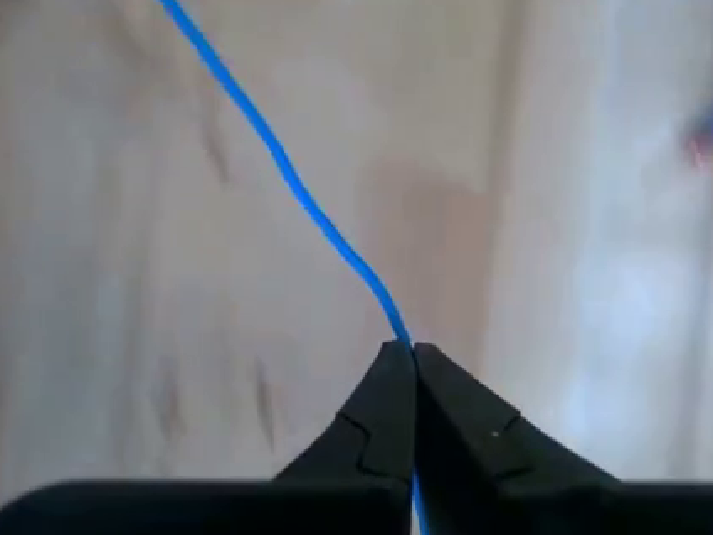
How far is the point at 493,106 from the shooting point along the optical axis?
15.5 cm

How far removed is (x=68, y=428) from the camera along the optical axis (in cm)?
10.3

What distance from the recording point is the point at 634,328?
0.19 meters

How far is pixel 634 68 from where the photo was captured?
187 millimetres

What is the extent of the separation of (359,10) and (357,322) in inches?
2.96

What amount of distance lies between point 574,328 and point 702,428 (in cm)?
9.1

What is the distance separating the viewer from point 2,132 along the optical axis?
0.320 feet

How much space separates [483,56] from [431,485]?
0.385ft

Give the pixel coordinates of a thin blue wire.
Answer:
(274, 148)

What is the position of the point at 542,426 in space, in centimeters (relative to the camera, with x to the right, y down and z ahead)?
(5.8, 4.9, 16.8)

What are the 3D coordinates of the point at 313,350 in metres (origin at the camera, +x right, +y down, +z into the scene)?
(-0.010, 0.020, 0.128)

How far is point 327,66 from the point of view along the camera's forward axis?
0.423 feet

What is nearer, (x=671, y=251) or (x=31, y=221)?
(x=31, y=221)

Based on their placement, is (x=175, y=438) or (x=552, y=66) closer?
(x=175, y=438)

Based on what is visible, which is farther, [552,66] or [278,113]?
[552,66]

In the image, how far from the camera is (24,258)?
3.91 inches

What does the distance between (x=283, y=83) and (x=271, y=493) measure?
4.17 inches

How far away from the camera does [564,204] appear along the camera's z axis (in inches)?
6.71
